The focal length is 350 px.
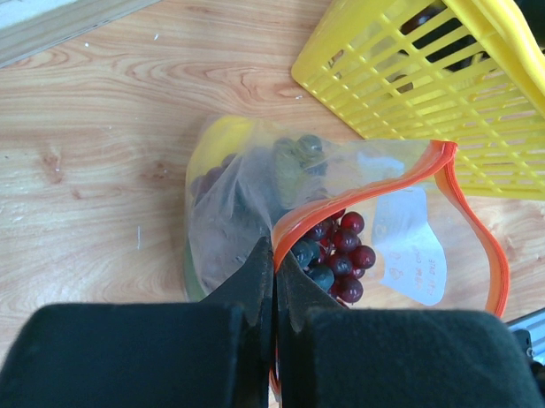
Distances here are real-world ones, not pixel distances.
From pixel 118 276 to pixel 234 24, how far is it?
0.29 m

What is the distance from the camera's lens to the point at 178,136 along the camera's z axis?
0.35 metres

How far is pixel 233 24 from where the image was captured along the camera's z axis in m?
0.38

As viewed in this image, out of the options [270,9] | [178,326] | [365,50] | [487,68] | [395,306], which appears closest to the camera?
[178,326]

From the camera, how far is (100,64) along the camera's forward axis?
0.32 m

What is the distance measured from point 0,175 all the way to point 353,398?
35.0 cm

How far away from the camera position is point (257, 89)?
38.4 centimetres

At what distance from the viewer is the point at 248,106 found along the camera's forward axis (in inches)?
14.92

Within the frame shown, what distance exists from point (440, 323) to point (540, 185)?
0.37 metres

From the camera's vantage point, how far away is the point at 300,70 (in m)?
0.37

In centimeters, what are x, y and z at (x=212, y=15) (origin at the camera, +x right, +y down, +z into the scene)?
(-6.4, -20.1, 36.6)

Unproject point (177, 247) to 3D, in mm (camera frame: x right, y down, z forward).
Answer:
(-94, 43, 342)

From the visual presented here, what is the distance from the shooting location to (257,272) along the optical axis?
104mm

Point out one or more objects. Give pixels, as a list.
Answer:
- white label (410, 247)
- grapes (340, 246)

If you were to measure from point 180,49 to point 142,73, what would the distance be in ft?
0.15

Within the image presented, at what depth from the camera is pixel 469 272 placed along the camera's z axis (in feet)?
1.68

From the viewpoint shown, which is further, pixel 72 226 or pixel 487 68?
pixel 72 226

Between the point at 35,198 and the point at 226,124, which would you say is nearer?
the point at 35,198
